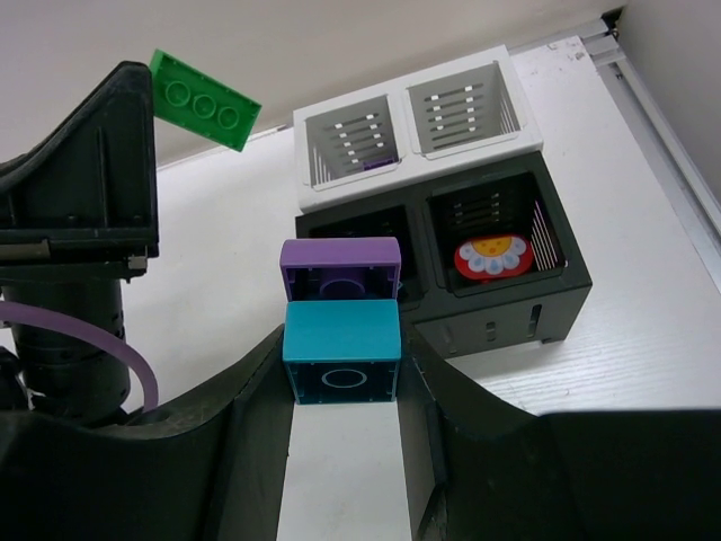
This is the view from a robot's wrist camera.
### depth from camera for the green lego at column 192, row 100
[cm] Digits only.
23

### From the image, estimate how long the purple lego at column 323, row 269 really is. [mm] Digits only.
33

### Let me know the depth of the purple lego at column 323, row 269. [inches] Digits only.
5

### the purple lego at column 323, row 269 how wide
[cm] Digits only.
2

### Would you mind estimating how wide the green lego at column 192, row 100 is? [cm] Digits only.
3

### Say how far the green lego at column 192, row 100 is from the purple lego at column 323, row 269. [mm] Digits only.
154

